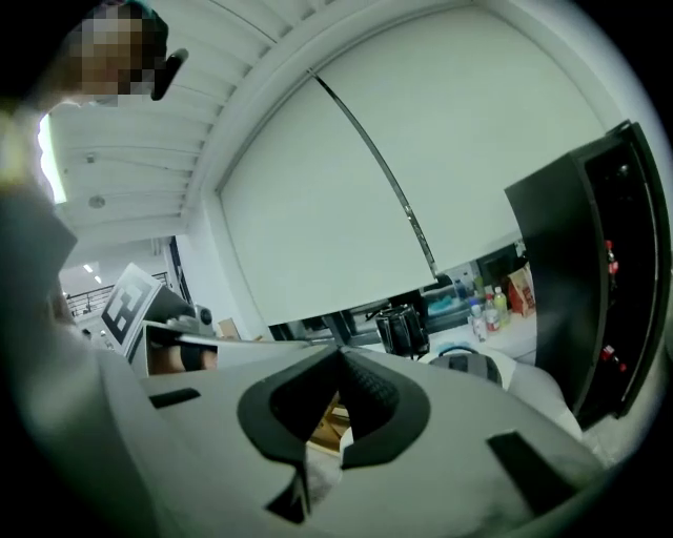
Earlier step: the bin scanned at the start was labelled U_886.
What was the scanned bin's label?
The scanned bin was labelled U_886.
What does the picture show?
A fisheye view past a pale gripper with black jaw pads shows a room with large white blinds, a dark cabinet, bottles on a ledge and a person with a blurred face at the upper left.
Between the point at (469, 365) and the spot at pixel (334, 200), which is at greater depth? Use a full sentence.
Between the point at (469, 365) and the spot at pixel (334, 200), the more distant from the lens is the spot at pixel (334, 200).
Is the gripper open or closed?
It is open.
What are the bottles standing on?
The bottles are standing on a white ledge below the blinds.
what is distance of the spot at pixel (370, 122) to the camera
[centimeters] Round it. Use a full sentence.
The spot at pixel (370, 122) has a depth from the camera of 73cm.
